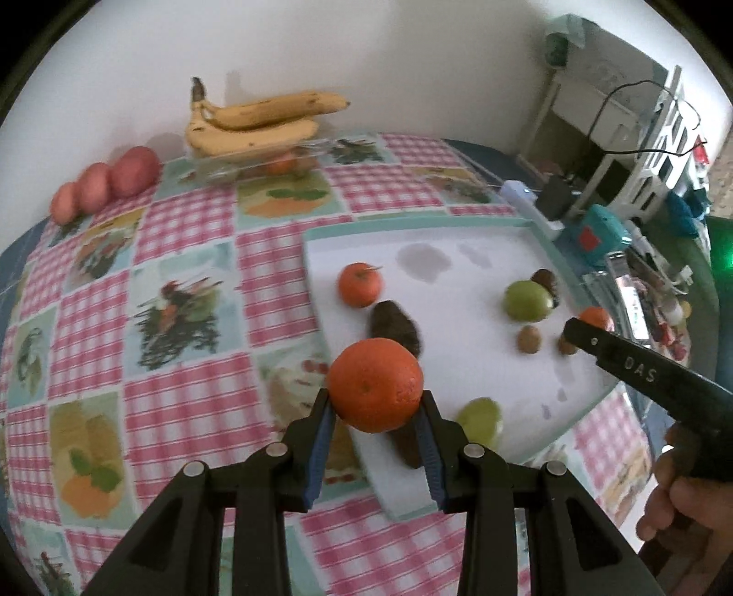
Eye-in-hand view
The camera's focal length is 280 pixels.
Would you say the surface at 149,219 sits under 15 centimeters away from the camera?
Nope.
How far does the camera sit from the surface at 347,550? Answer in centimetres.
13.8
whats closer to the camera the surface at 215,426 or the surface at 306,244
surface at 215,426
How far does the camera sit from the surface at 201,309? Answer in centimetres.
20.6
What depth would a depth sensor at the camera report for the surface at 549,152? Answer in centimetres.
50.2
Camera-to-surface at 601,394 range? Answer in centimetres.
22.4
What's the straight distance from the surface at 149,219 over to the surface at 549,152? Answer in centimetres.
81.1
